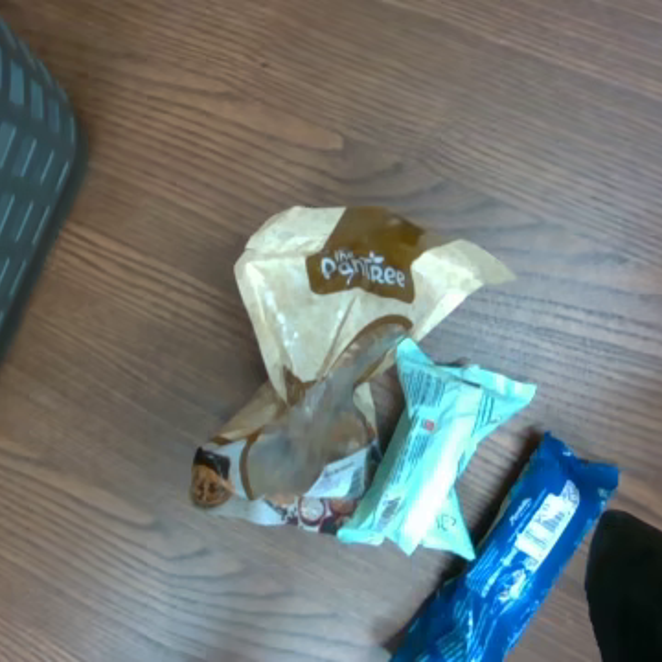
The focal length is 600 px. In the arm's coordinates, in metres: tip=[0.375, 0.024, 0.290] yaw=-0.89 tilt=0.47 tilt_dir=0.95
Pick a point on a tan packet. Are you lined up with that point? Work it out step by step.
Tan packet: at (352, 282)
Spot straight below the gripper: (322, 396)
Offset right in the picture ≈ 0.015 m
Offset up in the picture ≈ 0.060 m
Picture right, in the arm's axes = (cos(yaw), sin(yaw)) = (cos(-0.89), sin(-0.89)) = (0.629, -0.777)
Picture up, in the arm's axes = (-sin(yaw), cos(yaw)) = (0.777, 0.629)
Move = offset right × picture right + offset up × picture up = 0.015 × (0.629, -0.777) + 0.060 × (0.777, 0.629) = (0.056, 0.026) m
New position = tip + move = (0.375, 0.024) + (0.056, 0.026) = (0.431, 0.050) m
Distance to move = √(0.056² + 0.026²) = 0.062 m
Lined up (within 0.02 m)? 0.062 ≥ 0.02, so no
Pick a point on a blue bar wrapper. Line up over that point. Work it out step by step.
Blue bar wrapper: at (471, 624)
Spot straight below the gripper: (322, 396)
Offset right in the picture ≈ 0.084 m
Offset up in the picture ≈ -0.133 m
Picture right, in the arm's axes = (cos(yaw), sin(yaw)) = (cos(-0.89), sin(-0.89)) = (0.629, -0.777)
Picture up, in the arm's axes = (-sin(yaw), cos(yaw)) = (0.777, 0.629)
Move = offset right × picture right + offset up × picture up = 0.084 × (0.629, -0.777) + (-0.133) × (0.777, 0.629) = (-0.051, -0.149) m
New position = tip + move = (0.375, 0.024) + (-0.051, -0.149) = (0.324, -0.125) m
Distance to move = √((-0.051)² + (-0.149)²) = 0.157 m
Already lined up (within 0.02 m)? 0.157 ≥ 0.02, so no
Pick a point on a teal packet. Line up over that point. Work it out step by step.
Teal packet: at (462, 398)
Spot straight below the gripper: (322, 396)
Offset right in the picture ≈ 0.076 m
Offset up in the picture ≈ -0.003 m
Picture right, in the arm's axes = (cos(yaw), sin(yaw)) = (cos(-0.89), sin(-0.89)) = (0.629, -0.777)
Picture up, in the arm's axes = (-sin(yaw), cos(yaw)) = (0.777, 0.629)
Move = offset right × picture right + offset up × picture up = 0.076 × (0.629, -0.777) + (-0.003) × (0.777, 0.629) = (0.045, -0.061) m
New position = tip + move = (0.375, 0.024) + (0.045, -0.061) = (0.420, -0.037) m
Distance to move = √(0.045² + (-0.061)²) = 0.076 m
Already lined up (within 0.02 m)? 0.076 ≥ 0.02, so no
